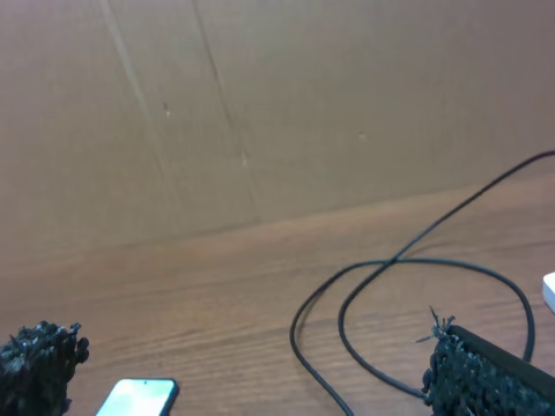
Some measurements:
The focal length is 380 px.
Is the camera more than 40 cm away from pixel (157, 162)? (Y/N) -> Y
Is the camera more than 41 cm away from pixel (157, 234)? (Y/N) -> Y
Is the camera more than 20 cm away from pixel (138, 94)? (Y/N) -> Y
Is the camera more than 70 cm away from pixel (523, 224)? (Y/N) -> N
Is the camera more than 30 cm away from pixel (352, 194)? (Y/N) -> Y
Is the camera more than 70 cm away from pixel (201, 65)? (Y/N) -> N
